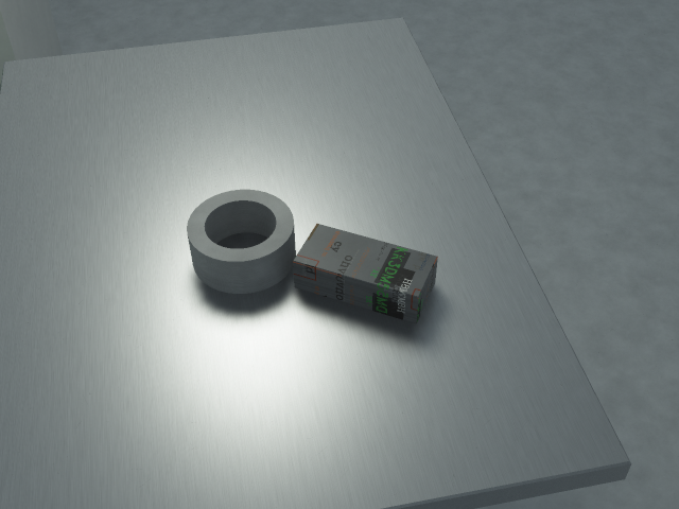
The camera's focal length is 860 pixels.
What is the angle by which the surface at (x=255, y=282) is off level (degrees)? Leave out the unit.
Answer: 90
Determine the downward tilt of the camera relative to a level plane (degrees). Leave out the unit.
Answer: 45
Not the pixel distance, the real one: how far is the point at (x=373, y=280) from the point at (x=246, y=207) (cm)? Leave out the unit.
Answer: 18
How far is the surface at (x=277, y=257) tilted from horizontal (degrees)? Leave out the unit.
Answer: 89
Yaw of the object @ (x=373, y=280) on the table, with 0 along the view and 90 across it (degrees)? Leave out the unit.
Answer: 67
